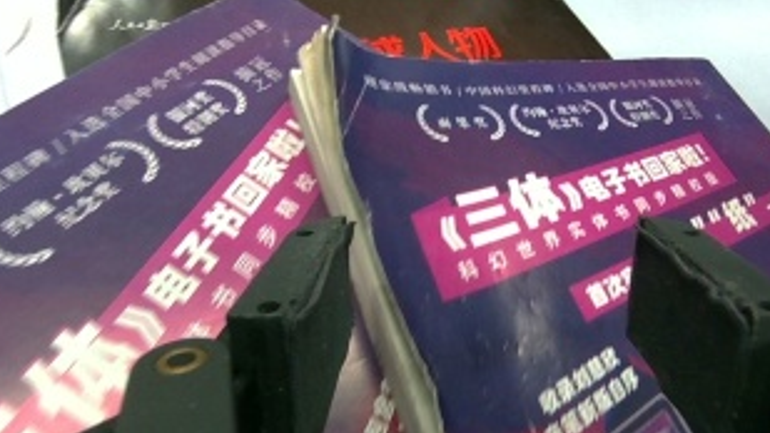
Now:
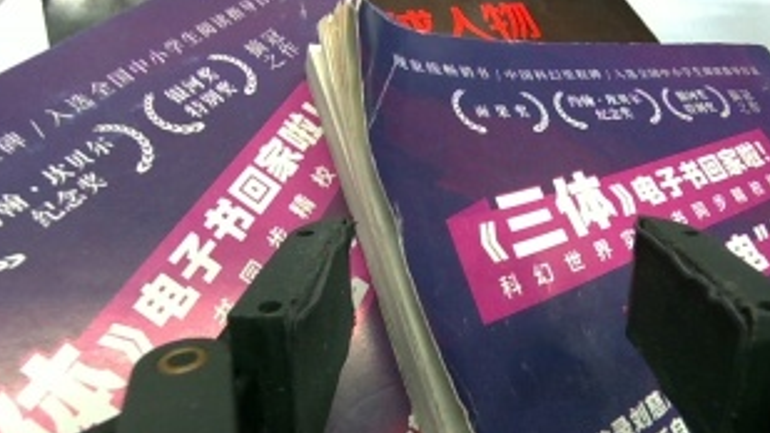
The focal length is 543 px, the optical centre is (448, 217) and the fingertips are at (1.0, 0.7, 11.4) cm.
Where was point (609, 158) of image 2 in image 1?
[559, 160]
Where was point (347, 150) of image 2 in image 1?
[325, 158]
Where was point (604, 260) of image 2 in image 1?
[552, 248]
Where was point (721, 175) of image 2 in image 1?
[662, 174]
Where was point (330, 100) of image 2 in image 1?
[310, 117]
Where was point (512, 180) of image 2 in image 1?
[470, 181]
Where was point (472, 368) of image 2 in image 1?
[432, 337]
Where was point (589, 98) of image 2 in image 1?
[542, 109]
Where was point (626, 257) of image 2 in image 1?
[573, 245]
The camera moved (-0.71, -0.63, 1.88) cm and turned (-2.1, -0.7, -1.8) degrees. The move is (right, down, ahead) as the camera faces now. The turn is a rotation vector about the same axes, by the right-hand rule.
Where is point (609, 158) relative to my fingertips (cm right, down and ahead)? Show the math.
Same point in image 1: (559, 160)
Lens distortion: small
With the camera's turn undone = (559, 160) rotated by (2.1, 0.7, 1.8) degrees = (569, 143)
Shift in x = 569 - 609 = -40 px
Pixels from centre = 569 - 448 = 121 px
Depth = (focal length · move right - pixels from centre · move ahead) / shift = (543 · (-0.71) - 121 · 1.88) / (-40) = (-385.53 - 227.48) / (-40) = -613.01 / (-40) = 15.3 cm
Right of the camera = (x - centre x) · depth / focal length = (609 - 448) · 15.3 / 543 = 4.5 cm
Down from the camera = (y - centre y) · depth / focal length = (158 - 217) · 15.3 / 543 = -1.7 cm
From the fingertips = (right, down, depth) - fingertips = (4.5, -1.7, 15.3) - (1.0, 0.7, 11.4) = (3.5, -2.4, 3.9) cm
If I closed now, would that point be between the fingertips? no
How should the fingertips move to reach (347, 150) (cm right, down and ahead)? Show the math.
Same point in image 1: (325, 158)
Lens distortion: small
With the camera's turn undone = (325, 158) rotated by (2.1, 0.7, 1.8) degrees = (334, 134)
Shift in y = 134 - 150 = -16 px
Pixels from centre = 134 - 217 = -83 px
Depth = (focal length · move down - pixels from centre · move ahead) / shift = (543 · (-0.63) - (-83) · 1.88) / (-16) = (-342.09 - (-156.04)) / (-16) = -186.05 / (-16) = 11.6 cm
Right of the camera = (x - centre x) · depth / focal length = (347 - 448) · 11.6 / 543 = -2.2 cm
Down from the camera = (y - centre y) · depth / focal length = (150 - 217) · 11.6 / 543 = -1.4 cm
From the fingertips = (right, down, depth) - fingertips = (-2.2, -1.4, 11.6) - (1.0, 0.7, 11.4) = (-3.2, -2.1, 0.2) cm
If I closed now, would that point be between the fingertips? no
